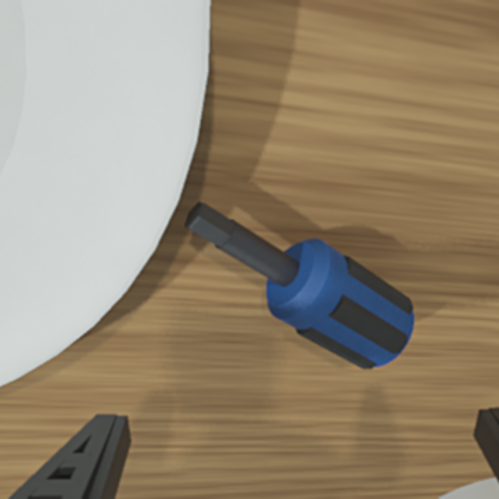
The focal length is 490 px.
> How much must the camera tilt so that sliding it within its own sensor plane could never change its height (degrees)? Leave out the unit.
37
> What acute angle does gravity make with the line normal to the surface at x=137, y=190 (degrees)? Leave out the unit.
31
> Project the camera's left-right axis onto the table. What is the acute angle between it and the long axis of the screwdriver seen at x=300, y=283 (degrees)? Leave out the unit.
40
